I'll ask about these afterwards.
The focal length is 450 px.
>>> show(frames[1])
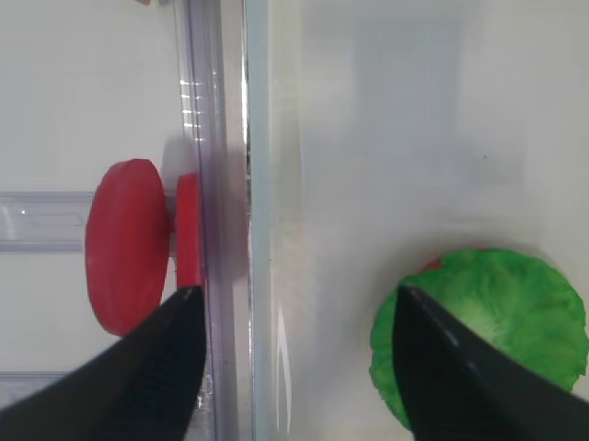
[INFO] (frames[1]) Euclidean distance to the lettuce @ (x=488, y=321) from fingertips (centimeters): 16.3
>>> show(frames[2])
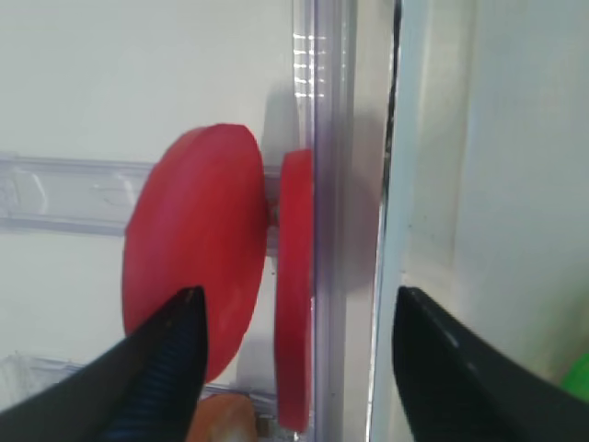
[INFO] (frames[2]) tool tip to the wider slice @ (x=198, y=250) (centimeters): 3.1
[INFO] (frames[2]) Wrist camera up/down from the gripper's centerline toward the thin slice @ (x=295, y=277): up
